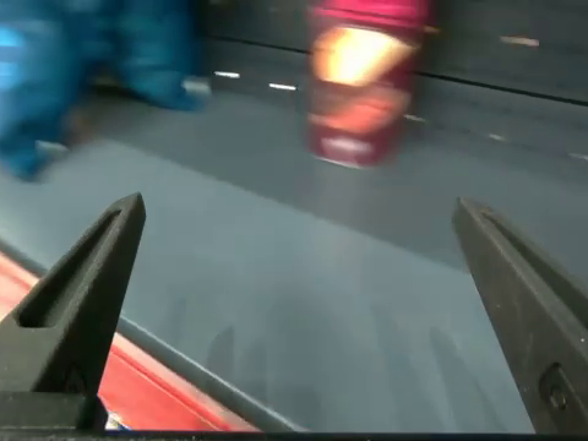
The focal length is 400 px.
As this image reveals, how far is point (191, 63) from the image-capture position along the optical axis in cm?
45.1

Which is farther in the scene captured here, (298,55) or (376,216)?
(298,55)

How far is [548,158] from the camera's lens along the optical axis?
386 millimetres

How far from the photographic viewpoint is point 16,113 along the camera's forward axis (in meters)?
0.312

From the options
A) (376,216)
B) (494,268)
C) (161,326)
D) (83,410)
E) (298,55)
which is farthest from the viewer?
(298,55)

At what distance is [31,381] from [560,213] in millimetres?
362

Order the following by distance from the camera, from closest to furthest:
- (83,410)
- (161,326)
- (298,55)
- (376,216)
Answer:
1. (83,410)
2. (161,326)
3. (376,216)
4. (298,55)

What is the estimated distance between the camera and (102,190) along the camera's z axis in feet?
1.011

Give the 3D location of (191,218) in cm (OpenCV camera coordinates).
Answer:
(-7.4, -0.1, 28.9)

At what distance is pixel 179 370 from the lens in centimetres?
21.0

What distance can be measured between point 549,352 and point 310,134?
0.325 meters

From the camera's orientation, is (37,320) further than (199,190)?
No

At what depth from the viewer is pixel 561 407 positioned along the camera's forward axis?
0.080 meters

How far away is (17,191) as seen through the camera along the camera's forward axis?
0.301 meters

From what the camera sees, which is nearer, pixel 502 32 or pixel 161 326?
pixel 161 326

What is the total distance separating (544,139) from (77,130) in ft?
1.447

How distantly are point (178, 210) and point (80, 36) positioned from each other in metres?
0.195

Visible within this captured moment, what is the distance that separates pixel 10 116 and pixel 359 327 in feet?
1.019

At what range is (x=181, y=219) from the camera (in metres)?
0.287

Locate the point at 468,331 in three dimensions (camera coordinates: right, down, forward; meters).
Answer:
(0.099, 0.063, 0.234)

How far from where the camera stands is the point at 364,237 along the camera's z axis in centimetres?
28.6

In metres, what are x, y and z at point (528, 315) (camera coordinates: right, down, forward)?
(0.051, 0.021, 0.090)

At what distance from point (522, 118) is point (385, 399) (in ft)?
1.010
